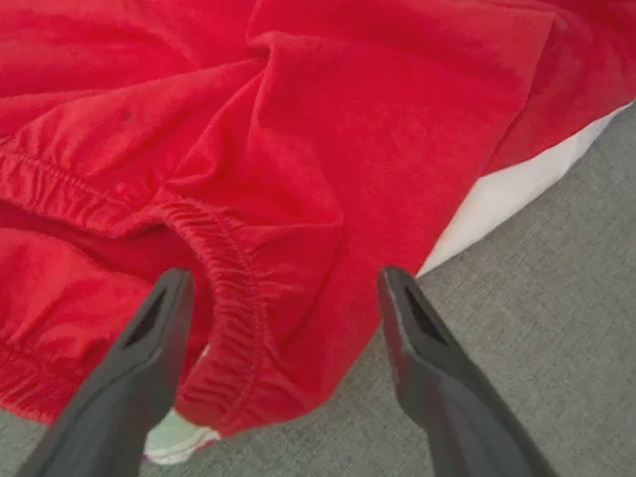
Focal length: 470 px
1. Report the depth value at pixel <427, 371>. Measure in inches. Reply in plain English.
Somewhere near 2.8 in.
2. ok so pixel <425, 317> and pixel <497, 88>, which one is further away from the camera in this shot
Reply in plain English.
Pixel <497, 88> is the farther one.
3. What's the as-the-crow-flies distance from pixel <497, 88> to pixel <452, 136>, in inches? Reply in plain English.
~1.4 in
